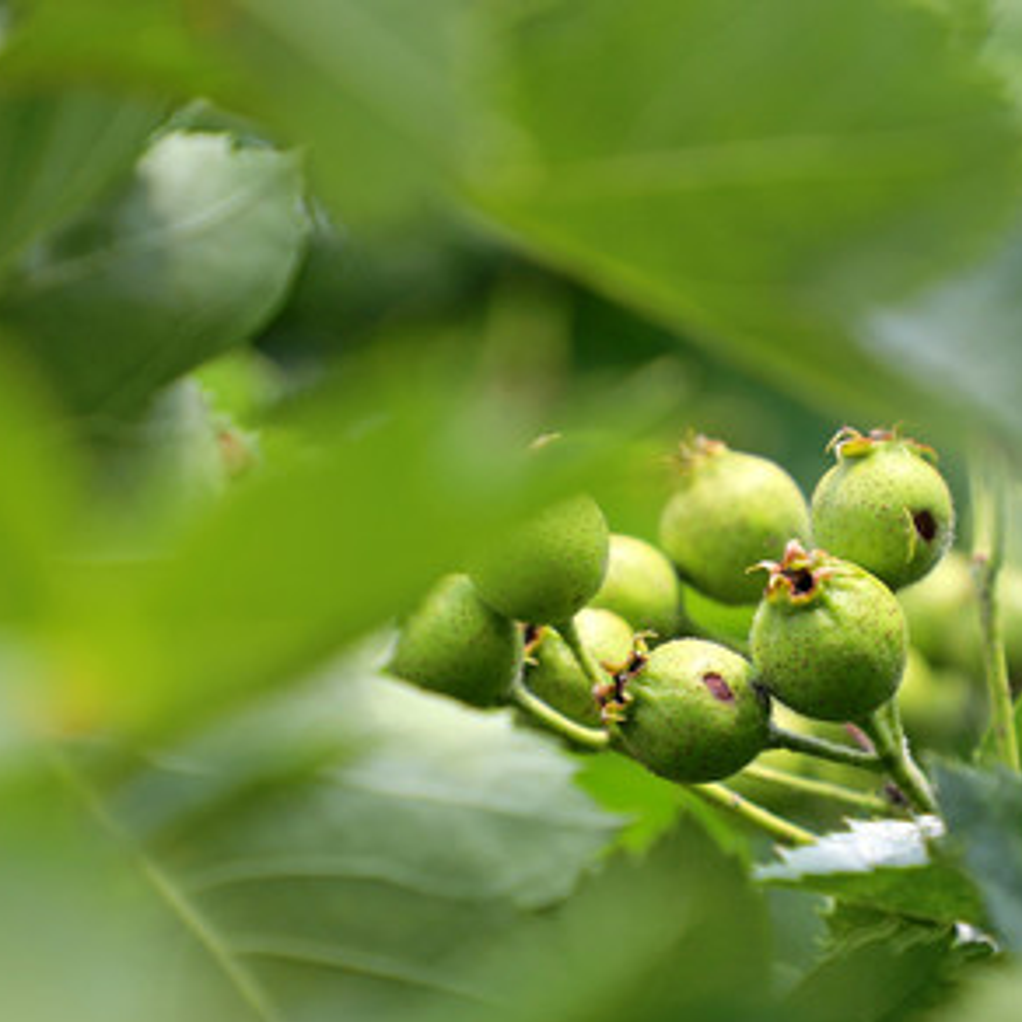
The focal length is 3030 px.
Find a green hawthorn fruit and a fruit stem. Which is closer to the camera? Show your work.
Green hawthorn fruit: at (827, 635), depth ≈ 22.7 cm
Fruit stem: at (988, 603), depth ≈ 25.4 cm
Depths: 22.7 < 25.4
Closer to the camera: green hawthorn fruit
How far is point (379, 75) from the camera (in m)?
0.141
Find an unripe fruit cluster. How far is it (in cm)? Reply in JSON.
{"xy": [761, 635], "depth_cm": 23.1}
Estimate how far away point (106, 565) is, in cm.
12.6
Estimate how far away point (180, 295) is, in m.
0.193
